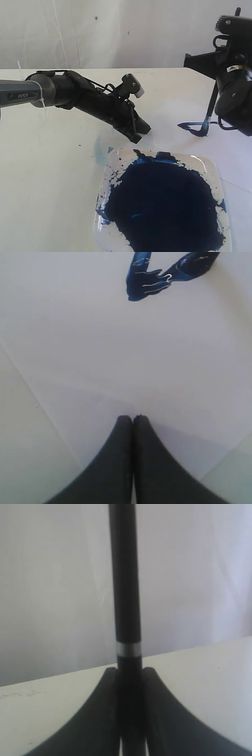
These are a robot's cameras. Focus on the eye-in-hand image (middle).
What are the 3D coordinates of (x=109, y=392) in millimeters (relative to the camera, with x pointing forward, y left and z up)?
(145, 9, -7)

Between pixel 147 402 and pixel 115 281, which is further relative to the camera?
pixel 115 281

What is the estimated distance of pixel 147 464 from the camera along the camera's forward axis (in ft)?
0.26

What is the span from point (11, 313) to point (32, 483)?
0.303 feet

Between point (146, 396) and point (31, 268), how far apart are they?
0.11 meters

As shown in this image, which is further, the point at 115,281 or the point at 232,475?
the point at 115,281

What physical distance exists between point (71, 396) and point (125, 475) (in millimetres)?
74

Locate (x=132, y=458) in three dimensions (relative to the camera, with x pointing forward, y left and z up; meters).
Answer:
(0.093, -0.002, -0.027)

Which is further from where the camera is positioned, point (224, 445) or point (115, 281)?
point (115, 281)

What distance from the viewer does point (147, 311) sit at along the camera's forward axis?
170 millimetres

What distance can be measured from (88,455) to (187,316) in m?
0.10

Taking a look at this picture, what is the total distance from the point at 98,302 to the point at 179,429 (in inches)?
3.48

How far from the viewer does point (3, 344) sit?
0.15m

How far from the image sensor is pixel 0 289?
0.532 ft

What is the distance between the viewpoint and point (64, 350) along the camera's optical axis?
5.94 inches

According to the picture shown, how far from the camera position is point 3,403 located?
0.444 ft

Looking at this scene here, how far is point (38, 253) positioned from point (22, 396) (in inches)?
3.84

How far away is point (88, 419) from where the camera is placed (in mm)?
138

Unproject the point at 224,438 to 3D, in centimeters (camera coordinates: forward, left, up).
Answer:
(14.6, -5.2, -3.2)

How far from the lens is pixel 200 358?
0.16 meters

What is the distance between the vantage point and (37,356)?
0.15 m
